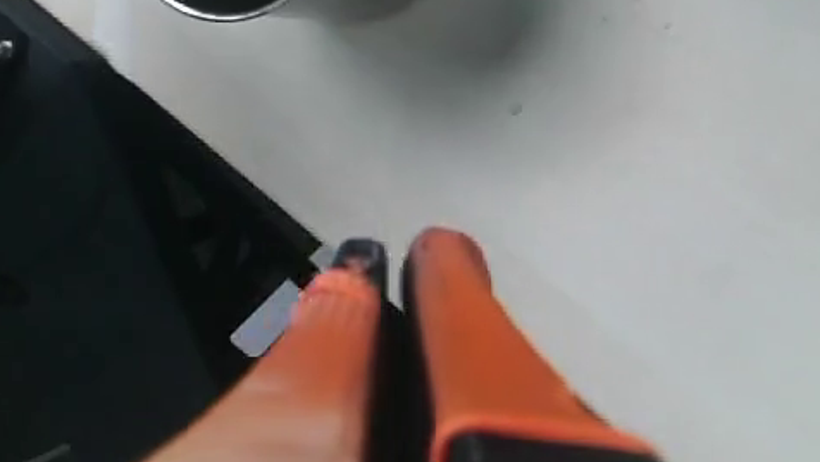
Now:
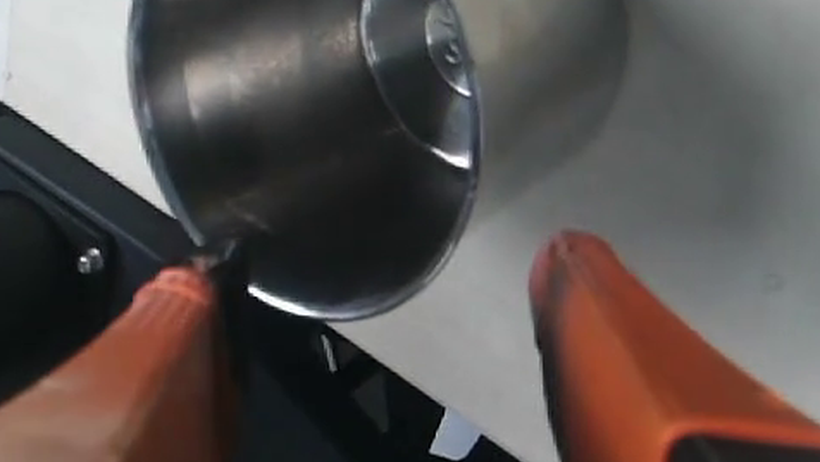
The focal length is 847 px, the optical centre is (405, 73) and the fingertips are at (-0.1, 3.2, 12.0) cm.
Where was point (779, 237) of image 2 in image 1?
[523, 79]
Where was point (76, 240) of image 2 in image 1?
out of view
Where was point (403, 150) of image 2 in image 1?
out of view
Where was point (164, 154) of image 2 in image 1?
out of view
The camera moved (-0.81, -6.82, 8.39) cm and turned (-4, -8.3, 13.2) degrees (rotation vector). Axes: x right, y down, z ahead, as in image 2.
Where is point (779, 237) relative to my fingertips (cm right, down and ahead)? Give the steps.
In image 1: (523, 79)
Lens distortion: small
With the camera's turn undone = (523, 79) rotated by (4, 8.3, -13.2) degrees = (642, -23)
Parallax in y = -23 - 237 = -260 px
Pixels from centre = -23 - 73 = -96 px
Depth = (focal length * move down - pixels from centre * move ahead) / parallax = (847 * (-6.82) - (-96) * 8.39) / (-260) = (-5776.54 - (-805.44)) / (-260) = -4971.1 / (-260) = 19.1 cm
Right of the camera = (x - centre x) * depth / focal length = (779 - 405) * 19.1 / 847 = 8.4 cm
Down from the camera = (y - centre y) * depth / focal length = (237 - 73) * 19.1 / 847 = 3.7 cm
Offset = (right, down, depth) - fingertips = (8.4, 3.7, 19.1) - (-0.1, 3.2, 12.0) = (8.5, 0.5, 7.1) cm
Between the fingers? no
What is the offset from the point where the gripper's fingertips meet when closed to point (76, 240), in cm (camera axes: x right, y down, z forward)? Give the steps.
In image 1: out of view, so can't triangulate
Depth ~ 31.2 cm
Right of the camera = (x - centre x) * depth / focal length = (76 - 405) * 31.2 / 847 = -12.1 cm
Down from the camera = (y - centre y) * depth / focal length = (240 - 73) * 31.2 / 847 = 6.2 cm
Offset = (right, down, depth) - fingertips = (-12.1, 6.2, 31.2) - (-0.1, 3.2, 12.0) = (-12.0, 3.0, 19.2) cm
Between the fingers? no
